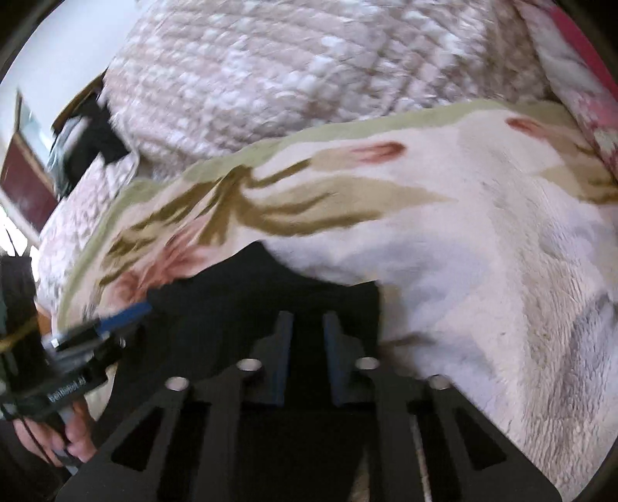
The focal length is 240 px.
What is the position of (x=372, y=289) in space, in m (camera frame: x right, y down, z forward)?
(0.035, 0.017, 0.124)

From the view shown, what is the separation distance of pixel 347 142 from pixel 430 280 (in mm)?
183

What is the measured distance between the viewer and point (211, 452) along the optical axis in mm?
40

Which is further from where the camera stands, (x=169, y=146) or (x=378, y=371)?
(x=169, y=146)

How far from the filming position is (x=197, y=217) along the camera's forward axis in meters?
0.283

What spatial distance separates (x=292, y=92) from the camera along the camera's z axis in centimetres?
28.2

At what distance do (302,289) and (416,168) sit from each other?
13.4 cm

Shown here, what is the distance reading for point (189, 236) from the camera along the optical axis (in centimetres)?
26.3

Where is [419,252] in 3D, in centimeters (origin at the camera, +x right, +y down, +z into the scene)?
(6.5, -0.4, 12.7)

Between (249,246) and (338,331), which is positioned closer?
(338,331)

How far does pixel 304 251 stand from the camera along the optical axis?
168mm

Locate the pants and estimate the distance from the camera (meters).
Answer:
(251,285), 0.151 meters

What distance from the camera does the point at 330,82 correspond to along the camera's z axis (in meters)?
0.257

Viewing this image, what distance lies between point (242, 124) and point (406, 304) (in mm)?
372

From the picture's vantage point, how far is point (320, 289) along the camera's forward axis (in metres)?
0.136

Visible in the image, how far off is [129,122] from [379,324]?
621 mm

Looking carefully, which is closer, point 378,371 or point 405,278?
point 378,371

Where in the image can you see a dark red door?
[22,185]

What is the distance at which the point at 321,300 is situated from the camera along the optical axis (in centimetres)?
13.1
